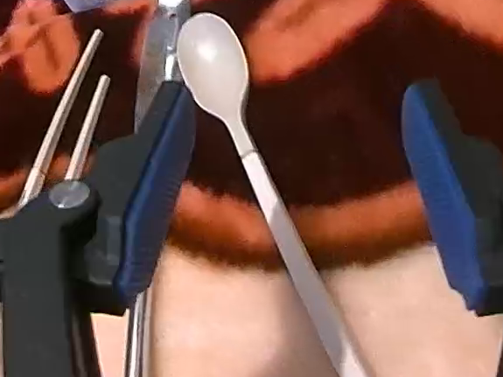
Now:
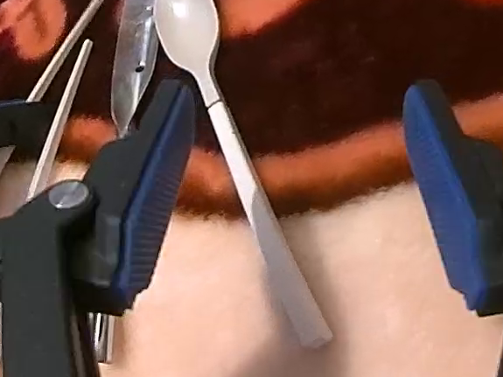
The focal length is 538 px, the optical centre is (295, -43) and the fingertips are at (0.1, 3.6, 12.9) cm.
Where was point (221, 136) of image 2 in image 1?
[255, 186]
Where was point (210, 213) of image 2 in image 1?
[247, 265]
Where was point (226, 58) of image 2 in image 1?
[256, 104]
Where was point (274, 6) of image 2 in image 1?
[305, 51]
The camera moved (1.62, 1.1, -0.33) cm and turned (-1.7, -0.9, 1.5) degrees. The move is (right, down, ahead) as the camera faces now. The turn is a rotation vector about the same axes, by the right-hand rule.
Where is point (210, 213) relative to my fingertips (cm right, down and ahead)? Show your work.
Same point in image 1: (247, 265)
Lens distortion: noticeable, but triangulation still works here
Corrected for the turn = (247, 265) rotated by (1.7, 0.9, -1.5) degrees = (264, 245)
Parallax in x = 264 - 210 = 54 px
Pixels from centre = 264 - 295 = -31 px
Depth = (focal length × move right - pixels from centre × move ahead) / parallax = (538 × 1.62 - (-31) × (-0.33)) / 54 = (871.56 - 10.23) / 54 = 861.33 / 54 = 16.0 cm
Right of the camera ≈ -2.8 cm
Down from the camera ≈ 8.4 cm
Offset = (right, down, depth) - fingertips = (-2.8, 8.4, 16.0) - (0.1, 3.6, 12.9) = (-2.9, 4.8, 3.1) cm
Would closing now pinch that exact spot? no
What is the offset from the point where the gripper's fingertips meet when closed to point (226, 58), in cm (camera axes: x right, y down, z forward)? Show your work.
Same point in image 1: (256, 104)
Lens distortion: small
Corrected for the turn = (256, 104) rotated by (1.7, 0.9, -1.5) degrees = (268, 88)
Parallax in x = 268 - 226 = 42 px
Pixels from centre = 268 - 295 = -27 px
Depth = (focal length × move right - pixels from centre × move ahead) / parallax = (538 × 1.62 - (-27) × (-0.33)) / 42 = (871.56 - 8.91) / 42 = 862.65 / 42 = 20.5 cm
Right of the camera = (x - centre x) × depth / focal length = (226 - 295) × 20.5 / 538 = -2.6 cm
Down from the camera = (y - centre y) × depth / focal length = (58 - (-43)) × 20.5 / 538 = 3.8 cm
Offset = (right, down, depth) - fingertips = (-2.6, 3.8, 20.5) - (0.1, 3.6, 12.9) = (-2.7, 0.2, 7.6) cm
Would closing now pinch that exact spot? no
